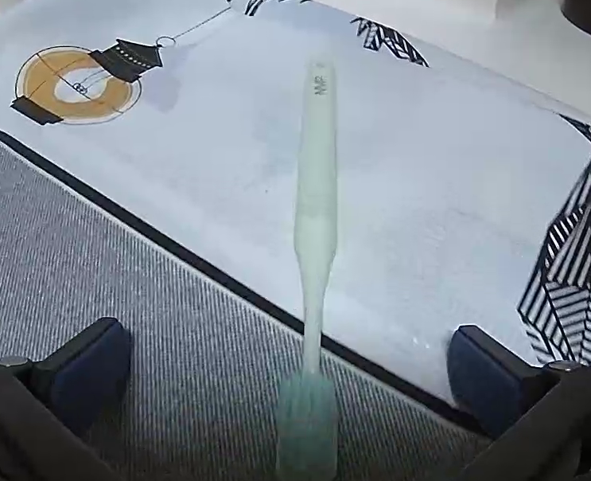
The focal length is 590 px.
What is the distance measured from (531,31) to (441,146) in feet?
0.610

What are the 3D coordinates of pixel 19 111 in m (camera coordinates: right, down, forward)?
(-0.123, -0.055, 0.239)

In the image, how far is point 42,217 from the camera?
0.192m

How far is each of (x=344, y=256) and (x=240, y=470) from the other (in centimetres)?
7.5

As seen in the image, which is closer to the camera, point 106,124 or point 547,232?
point 547,232

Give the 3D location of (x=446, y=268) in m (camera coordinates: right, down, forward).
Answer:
(0.046, 0.009, 0.177)

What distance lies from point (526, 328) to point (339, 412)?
2.36 inches

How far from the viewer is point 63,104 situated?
0.244 meters

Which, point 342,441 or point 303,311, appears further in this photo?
point 303,311

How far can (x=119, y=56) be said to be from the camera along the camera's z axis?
0.273 m

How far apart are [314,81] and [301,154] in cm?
5.1

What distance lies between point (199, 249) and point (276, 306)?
0.033 meters

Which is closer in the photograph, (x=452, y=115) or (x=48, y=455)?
(x=48, y=455)

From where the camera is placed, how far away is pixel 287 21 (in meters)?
0.297

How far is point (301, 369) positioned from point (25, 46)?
0.210 m

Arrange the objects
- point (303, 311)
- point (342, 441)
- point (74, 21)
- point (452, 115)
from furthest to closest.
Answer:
point (74, 21) → point (452, 115) → point (303, 311) → point (342, 441)

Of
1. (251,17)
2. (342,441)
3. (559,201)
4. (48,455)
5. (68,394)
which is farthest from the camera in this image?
(251,17)

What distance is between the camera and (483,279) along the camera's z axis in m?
0.174

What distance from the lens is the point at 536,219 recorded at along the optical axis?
0.190 meters

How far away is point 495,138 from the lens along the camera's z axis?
220 mm

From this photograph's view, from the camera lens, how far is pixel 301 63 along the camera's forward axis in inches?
10.46

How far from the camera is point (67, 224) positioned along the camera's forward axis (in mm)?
190

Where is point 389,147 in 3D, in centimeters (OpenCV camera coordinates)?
(3.5, -3.5, 21.9)
